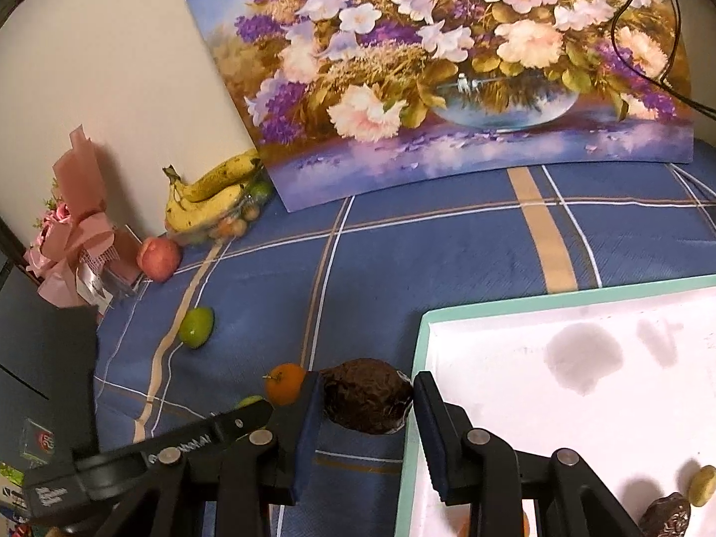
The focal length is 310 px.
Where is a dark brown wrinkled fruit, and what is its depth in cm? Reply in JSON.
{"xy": [367, 398], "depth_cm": 11.5}
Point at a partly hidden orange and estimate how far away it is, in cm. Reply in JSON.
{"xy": [282, 382], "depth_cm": 21.6}
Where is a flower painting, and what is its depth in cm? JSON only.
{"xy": [365, 74], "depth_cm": 26.0}
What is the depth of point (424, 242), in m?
0.28
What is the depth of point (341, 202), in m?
0.37
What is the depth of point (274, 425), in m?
0.09
